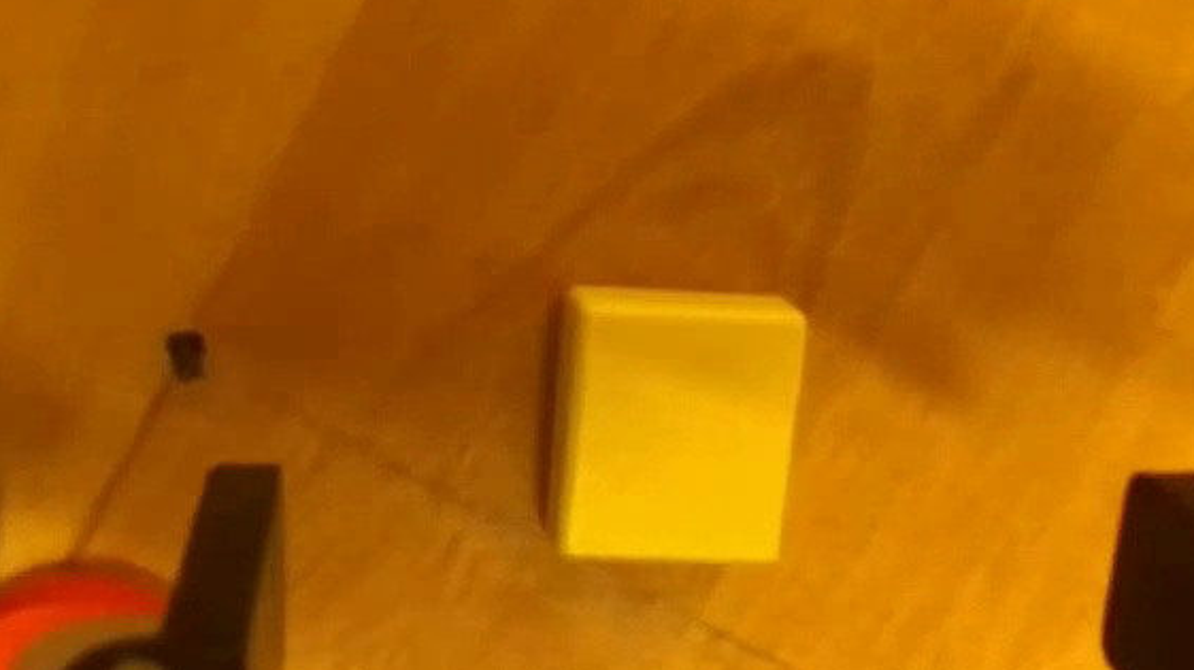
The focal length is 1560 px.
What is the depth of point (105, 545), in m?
0.20
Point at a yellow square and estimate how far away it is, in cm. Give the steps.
Position in the image: (675, 358)
Edge pixels: (668, 557), (684, 292)
Apparent size = sqrt((684 - 668)^2 + (557 - 292)^2) = 265 px
Real size: about 3.4 cm
Distance from the camera = focal length * real size / apparent size = 1560 * 3.4 / 265 = 20.0 cm
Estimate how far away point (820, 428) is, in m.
0.20
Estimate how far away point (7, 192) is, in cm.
18.8
